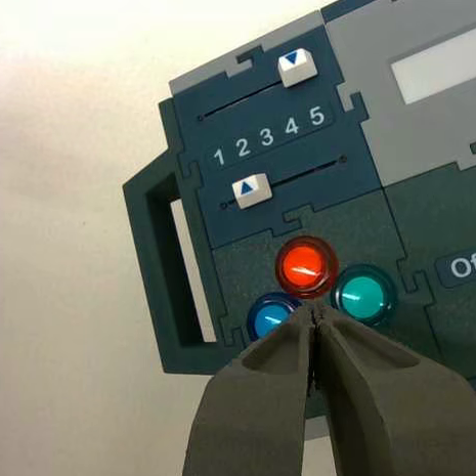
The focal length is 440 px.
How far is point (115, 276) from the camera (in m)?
0.360
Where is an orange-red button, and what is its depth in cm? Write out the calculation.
Location: (307, 264)
Edge pixels: (275, 267), (338, 267)
Size in pixels = 338 - 275 = 63 px
Actual size: about 3.2 cm
Distance from the camera = focal length * actual size / size in pixels = 440 * 3.2 / 63 = 22.3 cm
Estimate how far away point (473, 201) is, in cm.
20.4
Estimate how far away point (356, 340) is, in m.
0.105
